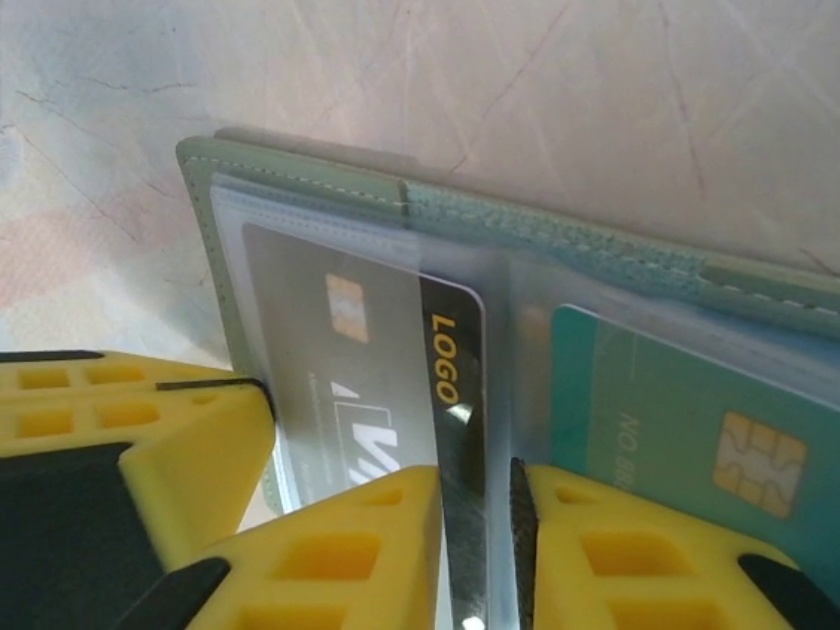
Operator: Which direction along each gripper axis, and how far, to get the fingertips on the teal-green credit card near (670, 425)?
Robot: 2.3 centimetres to the right, 2.4 centimetres up and 1.2 centimetres back
